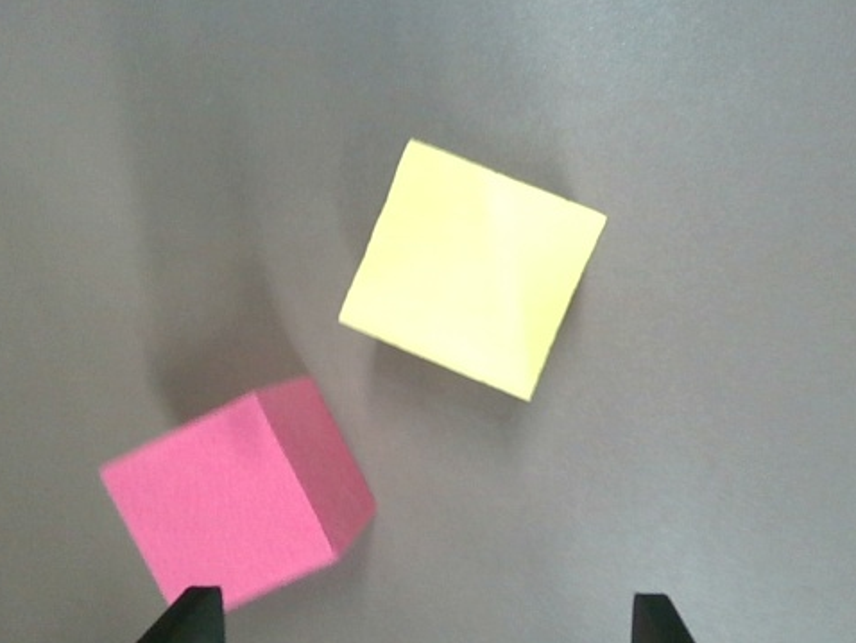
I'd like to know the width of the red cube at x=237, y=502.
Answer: 3.1 in
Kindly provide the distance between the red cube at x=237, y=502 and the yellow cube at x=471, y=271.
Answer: 4.1 in
